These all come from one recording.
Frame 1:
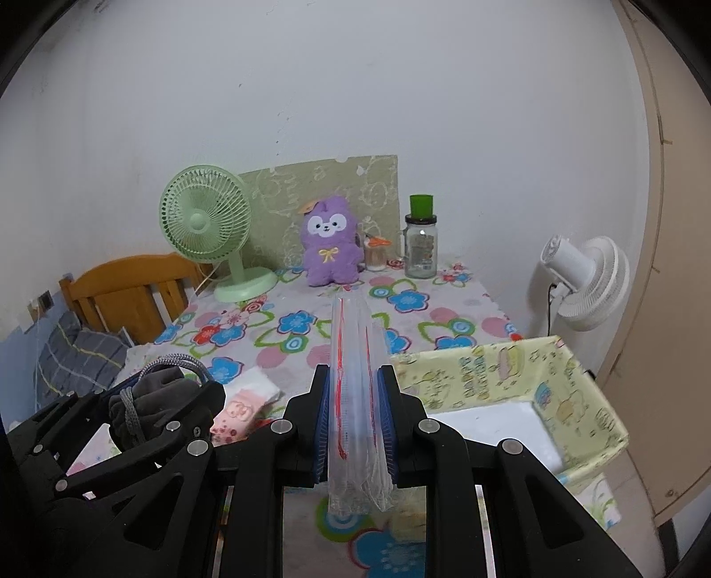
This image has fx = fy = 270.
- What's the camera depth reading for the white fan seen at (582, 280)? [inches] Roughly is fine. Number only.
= 21
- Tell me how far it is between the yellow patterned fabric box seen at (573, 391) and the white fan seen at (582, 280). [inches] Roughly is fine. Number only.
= 22
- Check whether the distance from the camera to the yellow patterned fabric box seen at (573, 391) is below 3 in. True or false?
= False.
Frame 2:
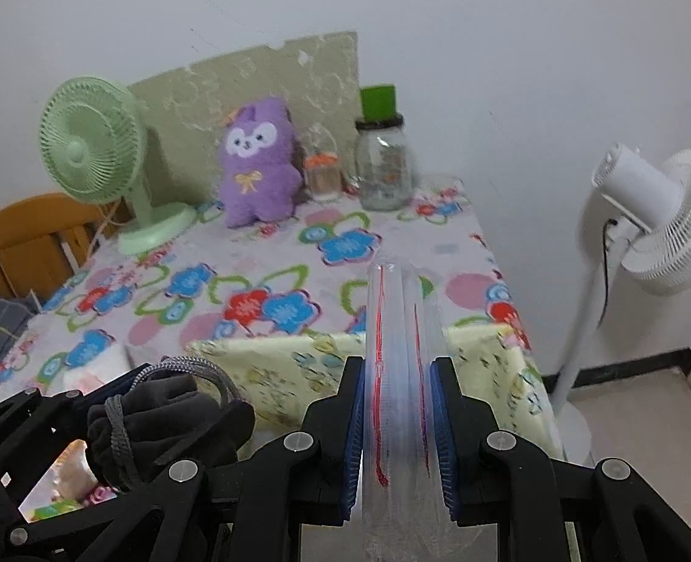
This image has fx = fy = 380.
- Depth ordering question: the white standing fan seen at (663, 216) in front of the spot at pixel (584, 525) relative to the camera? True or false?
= False.
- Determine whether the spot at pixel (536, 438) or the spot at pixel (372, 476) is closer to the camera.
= spot at pixel (372, 476)
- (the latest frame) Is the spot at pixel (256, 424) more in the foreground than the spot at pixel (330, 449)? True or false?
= False.
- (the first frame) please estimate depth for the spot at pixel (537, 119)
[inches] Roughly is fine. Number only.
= 20
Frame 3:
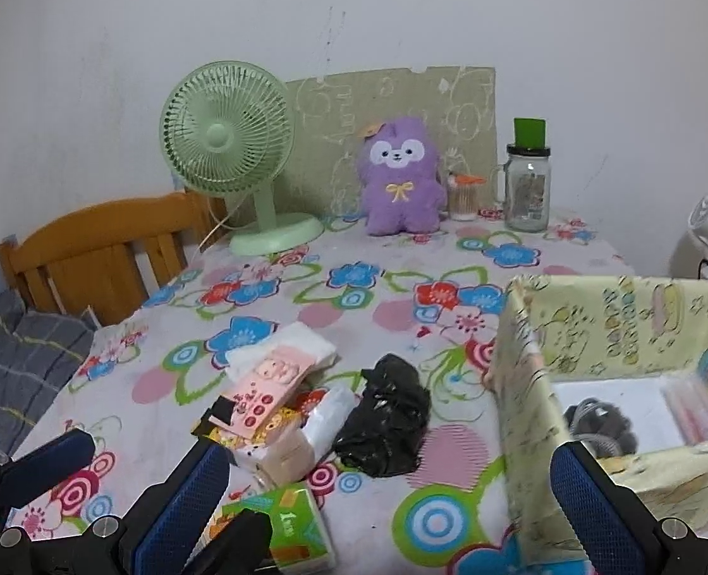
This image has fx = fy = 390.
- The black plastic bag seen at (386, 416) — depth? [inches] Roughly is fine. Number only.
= 9
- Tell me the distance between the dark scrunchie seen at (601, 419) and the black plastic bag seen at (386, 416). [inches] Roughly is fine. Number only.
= 5
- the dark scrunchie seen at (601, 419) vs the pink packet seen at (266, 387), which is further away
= pink packet
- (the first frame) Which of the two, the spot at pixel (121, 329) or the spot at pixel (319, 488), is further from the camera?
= spot at pixel (121, 329)
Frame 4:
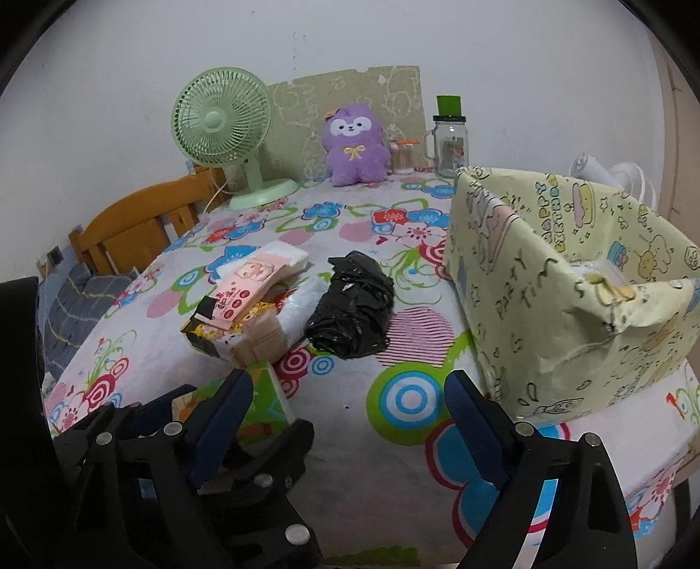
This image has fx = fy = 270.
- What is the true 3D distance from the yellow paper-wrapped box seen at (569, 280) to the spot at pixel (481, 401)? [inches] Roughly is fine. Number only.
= 2
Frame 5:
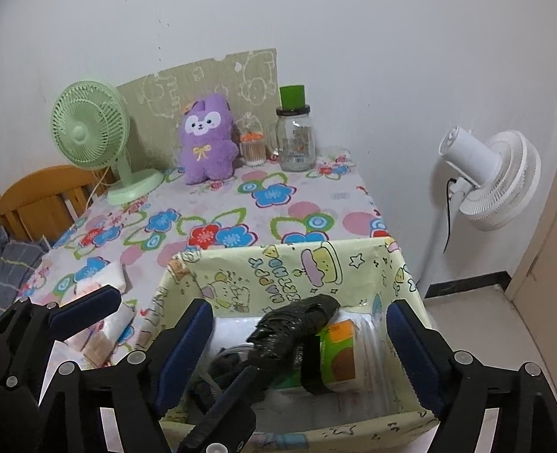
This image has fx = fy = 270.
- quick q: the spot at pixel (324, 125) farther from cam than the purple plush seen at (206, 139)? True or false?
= True.
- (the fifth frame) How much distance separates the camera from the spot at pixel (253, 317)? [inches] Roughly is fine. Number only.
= 10
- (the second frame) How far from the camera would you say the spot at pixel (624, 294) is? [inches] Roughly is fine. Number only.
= 31
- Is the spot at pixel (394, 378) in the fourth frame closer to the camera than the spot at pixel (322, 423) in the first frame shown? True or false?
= False.
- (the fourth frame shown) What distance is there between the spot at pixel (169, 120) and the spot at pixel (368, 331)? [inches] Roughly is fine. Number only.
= 34
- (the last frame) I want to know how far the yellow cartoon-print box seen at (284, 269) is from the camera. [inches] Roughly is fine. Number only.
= 9
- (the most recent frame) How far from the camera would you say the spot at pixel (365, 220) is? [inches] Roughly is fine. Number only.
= 16
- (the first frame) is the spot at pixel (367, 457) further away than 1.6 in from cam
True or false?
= True.
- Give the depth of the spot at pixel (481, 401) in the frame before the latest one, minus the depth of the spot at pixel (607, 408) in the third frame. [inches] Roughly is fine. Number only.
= -4
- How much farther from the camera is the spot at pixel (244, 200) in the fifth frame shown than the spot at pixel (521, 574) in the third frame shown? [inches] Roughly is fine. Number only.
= 14
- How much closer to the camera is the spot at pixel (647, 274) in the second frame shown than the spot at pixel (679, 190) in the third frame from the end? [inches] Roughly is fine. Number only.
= 5
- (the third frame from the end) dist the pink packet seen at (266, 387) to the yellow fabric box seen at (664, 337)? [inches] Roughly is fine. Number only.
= 12
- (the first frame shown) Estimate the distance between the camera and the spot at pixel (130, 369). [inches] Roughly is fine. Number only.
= 21
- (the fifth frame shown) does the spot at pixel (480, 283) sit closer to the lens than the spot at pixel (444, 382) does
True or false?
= False.
